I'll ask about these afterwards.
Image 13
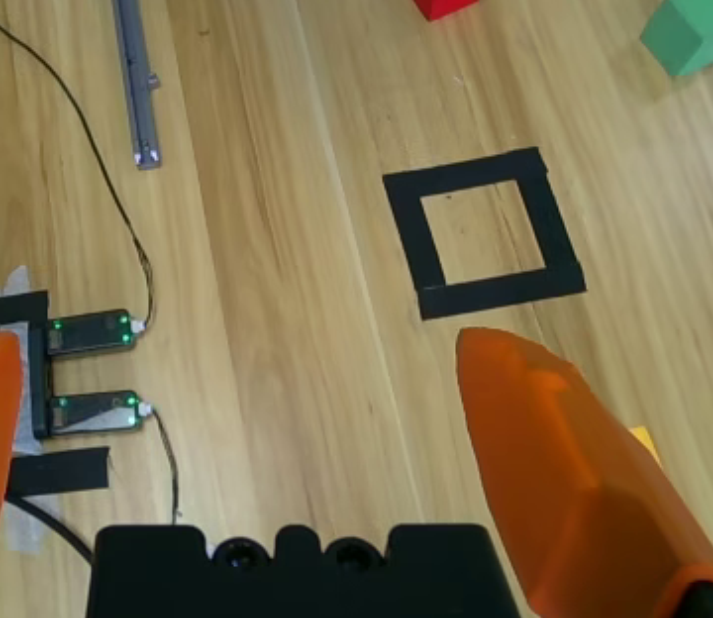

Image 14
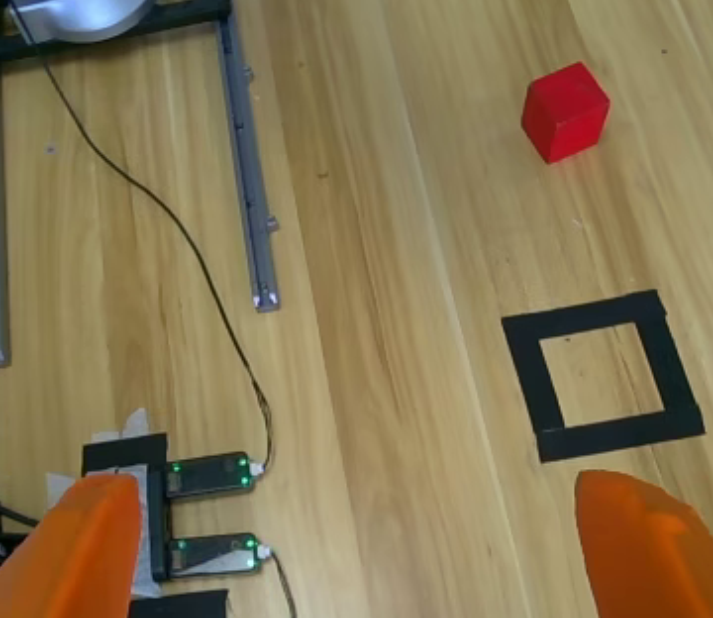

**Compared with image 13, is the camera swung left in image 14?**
Yes

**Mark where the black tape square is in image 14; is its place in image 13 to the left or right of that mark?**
Left

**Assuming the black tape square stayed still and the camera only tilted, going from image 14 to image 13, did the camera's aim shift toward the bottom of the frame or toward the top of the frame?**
Toward the bottom of the frame

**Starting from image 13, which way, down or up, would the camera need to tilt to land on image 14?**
Up

